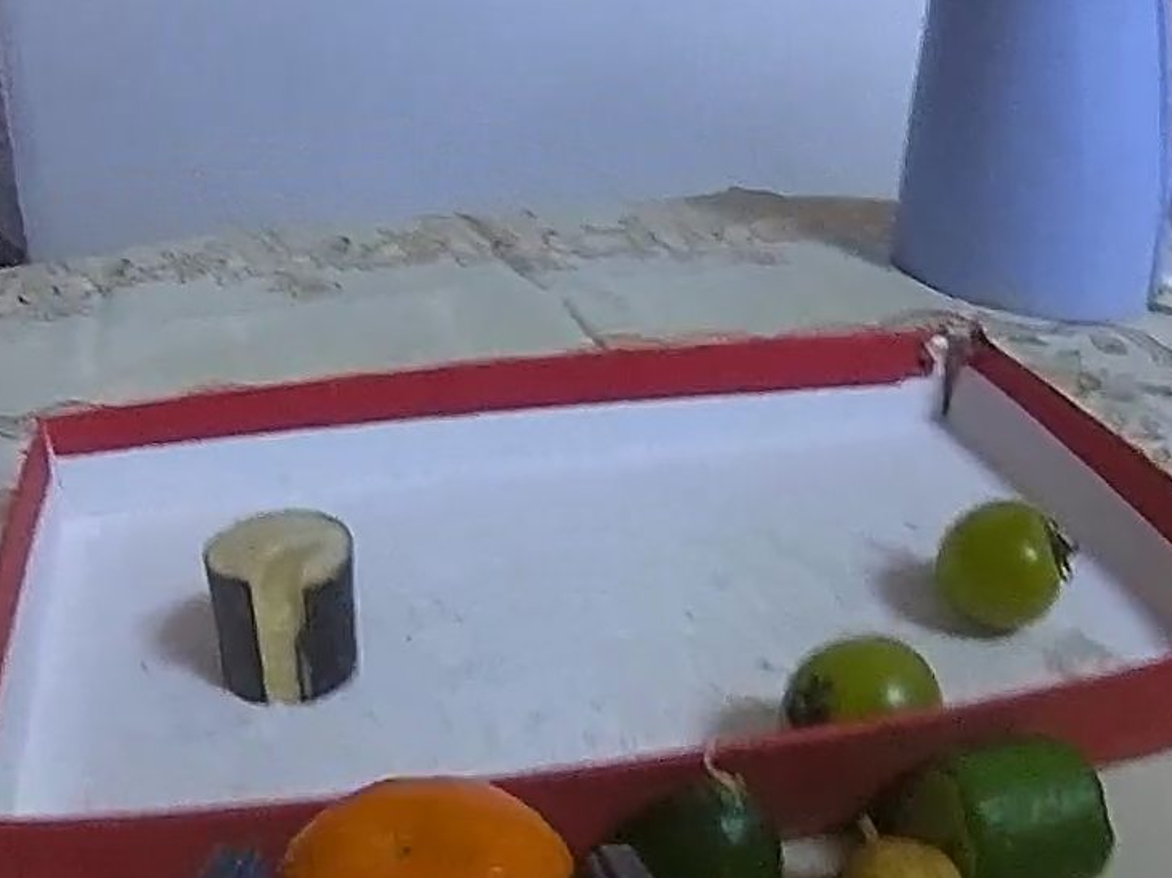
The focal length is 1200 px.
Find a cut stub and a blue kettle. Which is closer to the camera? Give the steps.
Cut stub: at (281, 572), depth ≈ 27.0 cm
Blue kettle: at (1047, 180), depth ≈ 51.5 cm
Compare the depths: 27.0 < 51.5
Closer to the camera: cut stub
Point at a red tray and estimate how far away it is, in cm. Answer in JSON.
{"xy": [602, 551], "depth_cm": 34.0}
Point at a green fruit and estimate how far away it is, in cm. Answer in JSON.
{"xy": [1004, 557], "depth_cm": 28.5}
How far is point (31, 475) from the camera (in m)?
0.33
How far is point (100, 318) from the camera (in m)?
0.54
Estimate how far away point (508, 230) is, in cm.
66.2
